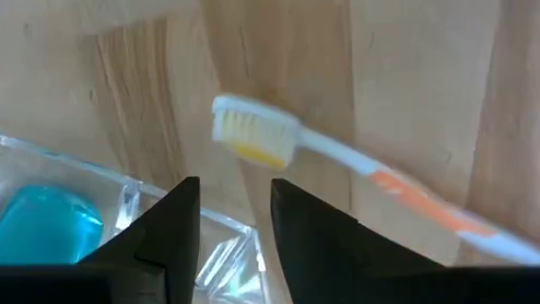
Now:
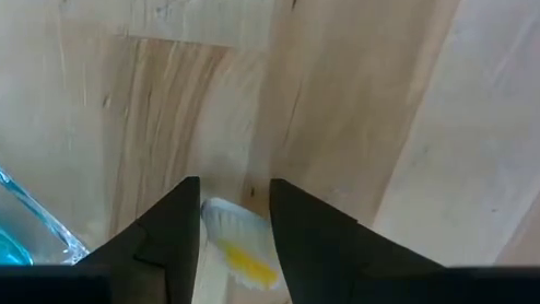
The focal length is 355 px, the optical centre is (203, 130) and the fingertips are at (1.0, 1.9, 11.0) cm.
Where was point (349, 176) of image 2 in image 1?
[315, 87]
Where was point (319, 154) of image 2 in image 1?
[281, 77]
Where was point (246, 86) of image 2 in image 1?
[195, 41]
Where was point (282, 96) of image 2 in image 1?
[229, 40]
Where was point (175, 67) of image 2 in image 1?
[132, 47]
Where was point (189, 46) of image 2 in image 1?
[136, 26]
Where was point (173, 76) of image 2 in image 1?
[134, 55]
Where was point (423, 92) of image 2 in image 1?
out of view
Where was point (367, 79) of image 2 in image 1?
out of view
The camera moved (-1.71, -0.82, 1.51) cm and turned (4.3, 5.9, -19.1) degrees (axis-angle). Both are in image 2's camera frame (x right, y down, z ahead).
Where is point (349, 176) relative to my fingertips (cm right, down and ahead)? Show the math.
Same point in image 1: (315, 87)
Lens distortion: small
With the camera's turn undone = (315, 87) rotated by (-4.3, -5.9, 19.1) degrees = (280, 146)
Disparity in x = 280 - 349 = -69 px
Pixels from centre = 280 - 203 = 77 px
Depth = (focal length * move right - pixels from centre * move ahead) / disparity = (355 * (-1.71) - 77 * 1.51) / (-69) = (-607.05 - 116.27) / (-69) = -723.32 / (-69) = 10.5 cm
Right of the camera = (x - centre x) * depth / focal length = (349 - 203) * 10.5 / 355 = 4.3 cm
Down from the camera = (y - centre y) * depth / focal length = (176 - 130) * 10.5 / 355 = 1.4 cm
From the fingertips = (right, down, depth) - fingertips = (4.3, 1.4, 10.5) - (1.0, 1.9, 11.0) = (3.3, -0.5, -0.5) cm
Would the fingertips close on that exact spot? maybe
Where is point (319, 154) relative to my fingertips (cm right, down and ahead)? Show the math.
Same point in image 1: (281, 77)
Lens distortion: small
With the camera's turn undone = (281, 77) rotated by (-4.3, -5.9, 19.1) degrees = (252, 126)
Disparity in x = 252 - 319 = -67 px
Pixels from centre = 252 - 203 = 49 px
Depth = (focal length * move right - pixels from centre * move ahead) / disparity = (355 * (-1.71) - 49 * 1.51) / (-67) = (-607.05 - 73.99) / (-67) = -681.04 / (-67) = 10.2 cm
Right of the camera = (x - centre x) * depth / focal length = (319 - 203) * 10.2 / 355 = 3.3 cm
Down from the camera = (y - centre y) * depth / focal length = (154 - 130) * 10.2 / 355 = 0.7 cm
From the fingertips = (right, down, depth) - fingertips = (3.3, 0.7, 10.2) - (1.0, 1.9, 11.0) = (2.3, -1.2, -0.8) cm
Would the fingertips close on that exact spot? maybe
